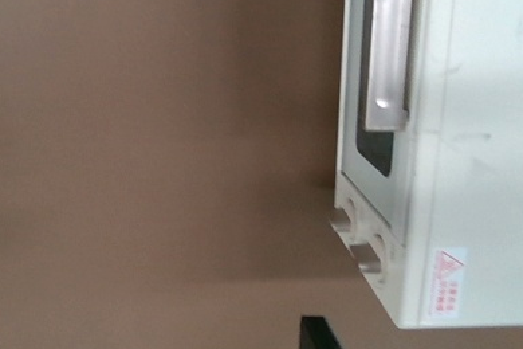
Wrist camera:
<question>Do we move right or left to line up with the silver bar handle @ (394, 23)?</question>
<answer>right</answer>
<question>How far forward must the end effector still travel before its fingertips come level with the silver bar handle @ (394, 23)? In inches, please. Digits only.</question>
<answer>7</answer>
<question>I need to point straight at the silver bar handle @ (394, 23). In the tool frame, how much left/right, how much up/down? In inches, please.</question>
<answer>right by 5 and up by 4</answer>
